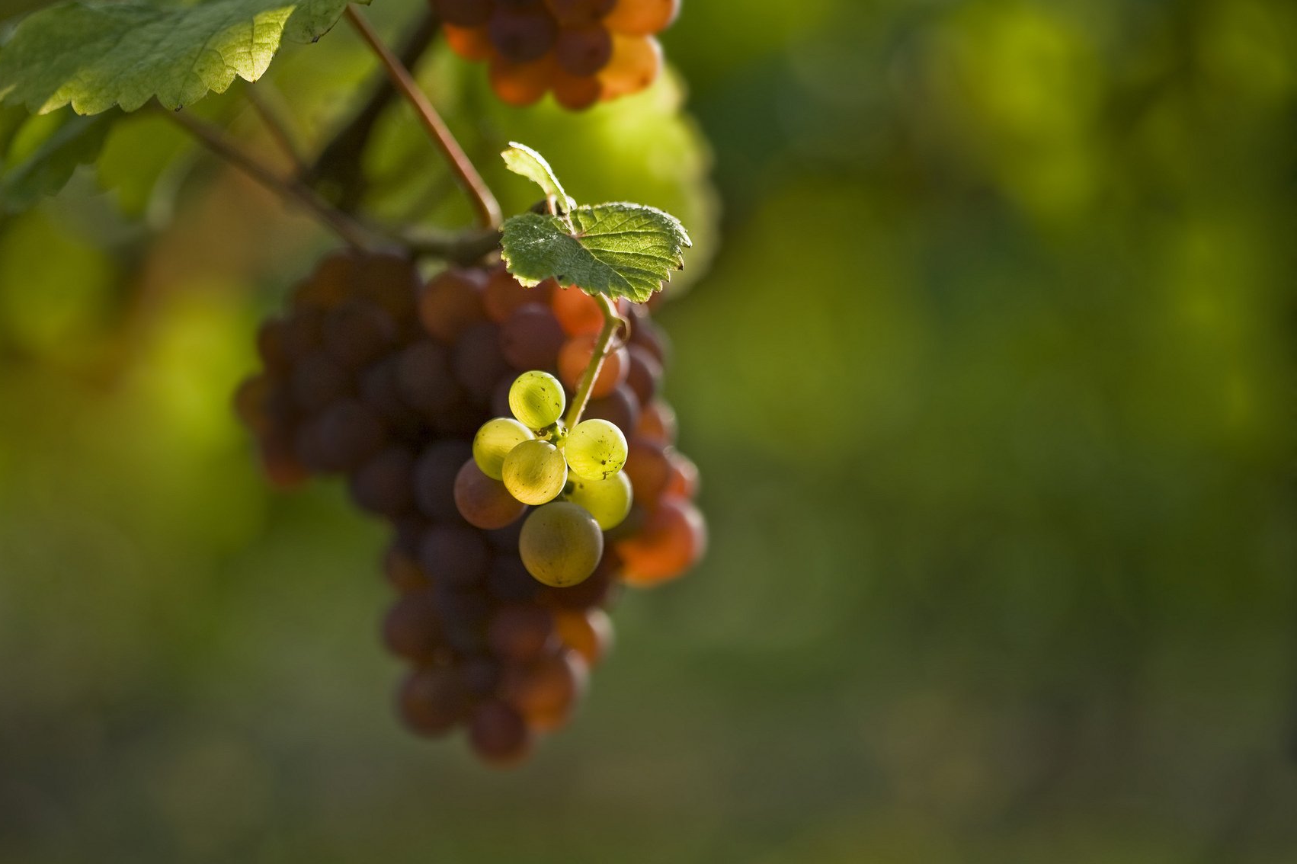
**Question:** How wide must the gripper open to fit around the dark purple grape at (341,437)?
**Answer:** 1.4cm.

**Question:** How wide must the gripper open to fit around the thin branch at (430,121)?
**Answer:** 0.4cm.

**Question:** How wide must the gripper open to fit around the cluster stem at (594,360)?
**Answer:** 0.2cm.

**Question:** Measure the cluster stem at (594,360) for me, longest side.
**Answer:** 2.3cm.

**Question:** For the cluster stem at (594,360) and the dark purple grape at (341,437), which is farther from the camera?
**Answer:** The dark purple grape.

